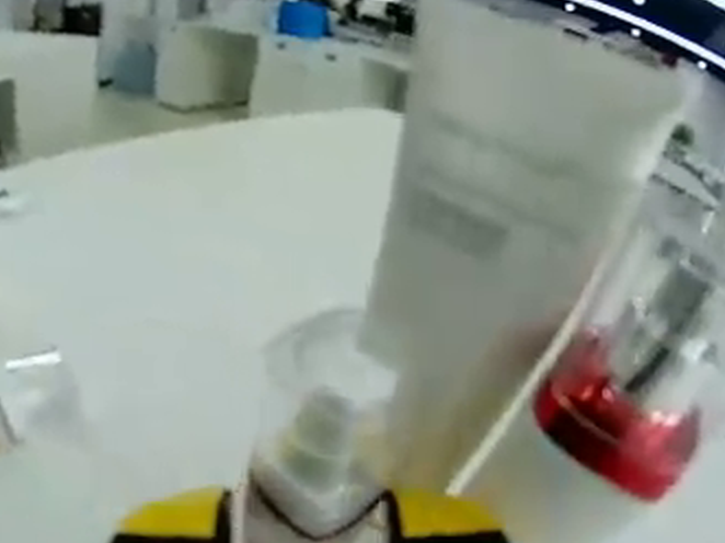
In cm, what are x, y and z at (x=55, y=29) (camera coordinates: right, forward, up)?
(-327.3, 369.8, 275.1)

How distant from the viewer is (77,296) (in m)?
0.246

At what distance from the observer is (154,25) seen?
3.287m

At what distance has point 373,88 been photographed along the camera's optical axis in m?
2.560

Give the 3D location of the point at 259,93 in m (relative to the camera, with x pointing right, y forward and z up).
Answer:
(-0.645, 2.773, 1.169)

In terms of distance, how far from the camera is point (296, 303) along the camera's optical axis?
295 mm

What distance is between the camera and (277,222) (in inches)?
15.29

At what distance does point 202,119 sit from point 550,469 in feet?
11.482

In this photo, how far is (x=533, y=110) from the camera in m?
0.079

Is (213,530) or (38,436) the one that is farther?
(38,436)

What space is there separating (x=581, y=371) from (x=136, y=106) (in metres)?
3.960

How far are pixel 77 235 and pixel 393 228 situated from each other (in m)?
0.299

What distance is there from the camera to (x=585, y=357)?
0.081 m

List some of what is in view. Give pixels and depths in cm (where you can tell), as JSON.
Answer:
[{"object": "white tube", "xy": [507, 226], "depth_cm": 8.7}, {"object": "small clear pump bottle", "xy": [314, 445]}]

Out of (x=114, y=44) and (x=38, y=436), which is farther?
(x=114, y=44)

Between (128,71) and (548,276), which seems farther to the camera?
(128,71)

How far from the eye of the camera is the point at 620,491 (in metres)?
0.069

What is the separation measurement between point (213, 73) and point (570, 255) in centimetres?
379.8
